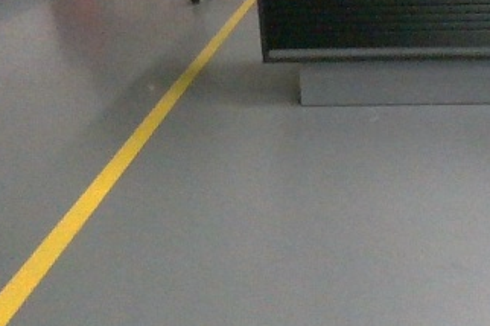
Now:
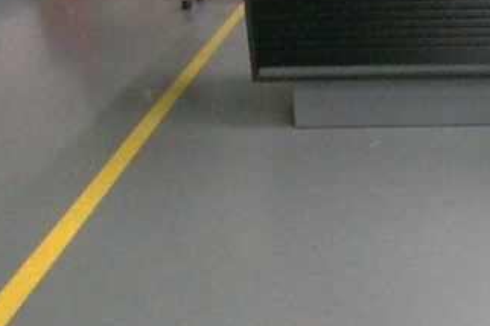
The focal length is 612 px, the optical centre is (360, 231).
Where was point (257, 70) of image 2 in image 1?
[268, 52]
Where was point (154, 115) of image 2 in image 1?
[169, 97]
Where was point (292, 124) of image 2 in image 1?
[299, 102]
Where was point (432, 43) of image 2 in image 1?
[428, 27]
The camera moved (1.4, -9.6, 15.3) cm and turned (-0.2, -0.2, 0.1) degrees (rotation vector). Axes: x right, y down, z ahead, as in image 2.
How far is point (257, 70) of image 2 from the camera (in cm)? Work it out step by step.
Same point in image 1: (268, 52)
Lens distortion: small
With the camera's turn undone = (268, 52) rotated by (0.2, 0.2, -0.1) degrees = (270, 50)
Parallax in y = 50 - 70 = -20 px
Pixels from centre = 50 - 231 = -181 px
Depth = (focal length * move down - pixels from centre * move ahead) / parallax = (612 * (-9.6) - (-181) * 15.3) / (-20) = (-5875.2 - (-2769.3)) / (-20) = -3105.9 / (-20) = 155.3 cm
